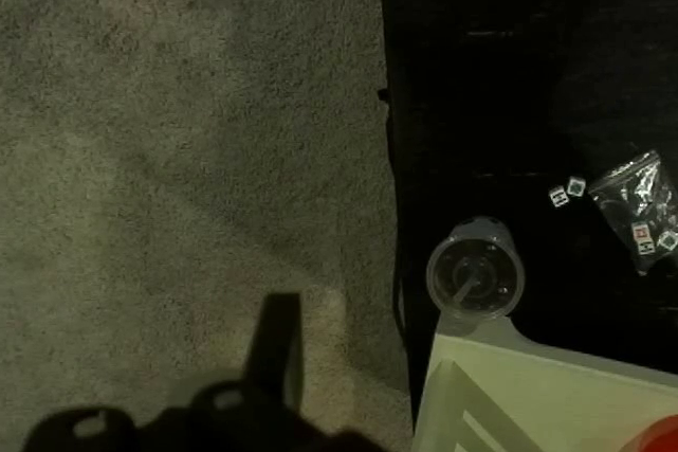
Would you mind estimating how wide the plastic bag is? No need to be exact.
~0.07 m

Give an estimate of the overall length of the plastic bag. No need to be exact.
~0.11 m

